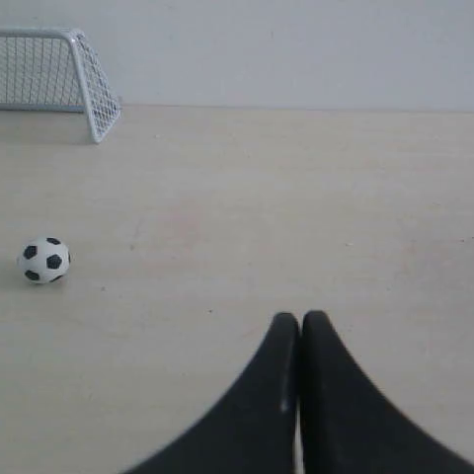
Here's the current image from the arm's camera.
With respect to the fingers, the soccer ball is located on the left.
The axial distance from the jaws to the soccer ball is 227 mm.
